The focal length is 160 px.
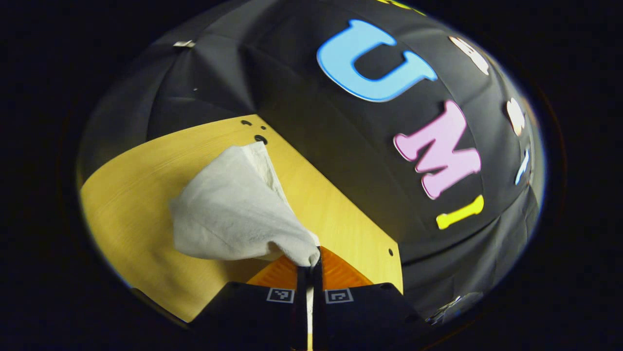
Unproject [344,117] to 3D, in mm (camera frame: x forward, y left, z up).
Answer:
(458, -108, 225)

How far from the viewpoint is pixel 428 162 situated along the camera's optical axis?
43.6 cm

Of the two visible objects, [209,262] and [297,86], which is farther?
[297,86]

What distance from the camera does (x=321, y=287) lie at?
0.232 feet

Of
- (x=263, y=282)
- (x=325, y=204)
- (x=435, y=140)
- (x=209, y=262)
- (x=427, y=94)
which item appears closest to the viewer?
(x=263, y=282)

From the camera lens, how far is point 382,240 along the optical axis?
705mm

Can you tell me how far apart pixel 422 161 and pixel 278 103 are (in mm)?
589

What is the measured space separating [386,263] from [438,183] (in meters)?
0.464

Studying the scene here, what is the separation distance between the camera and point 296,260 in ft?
0.333

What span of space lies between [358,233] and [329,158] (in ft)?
1.215

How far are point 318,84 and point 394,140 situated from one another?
12.44 inches

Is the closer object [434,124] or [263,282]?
[263,282]

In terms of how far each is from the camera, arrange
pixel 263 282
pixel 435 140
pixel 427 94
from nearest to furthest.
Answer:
pixel 263 282, pixel 427 94, pixel 435 140

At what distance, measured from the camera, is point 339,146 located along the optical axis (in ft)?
1.838

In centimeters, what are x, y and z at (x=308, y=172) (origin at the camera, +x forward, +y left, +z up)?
(64.5, 1.1, 2.9)

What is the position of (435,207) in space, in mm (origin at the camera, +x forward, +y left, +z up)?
(536, -570, -148)

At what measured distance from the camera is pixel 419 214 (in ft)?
1.996

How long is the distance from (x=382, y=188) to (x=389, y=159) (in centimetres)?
16.5

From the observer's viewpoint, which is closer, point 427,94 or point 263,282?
point 263,282

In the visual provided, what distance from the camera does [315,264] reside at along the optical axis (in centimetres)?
10.2

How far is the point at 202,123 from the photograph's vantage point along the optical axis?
0.514m

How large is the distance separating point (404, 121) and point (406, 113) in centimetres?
3.1

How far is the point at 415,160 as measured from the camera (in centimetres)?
45.5
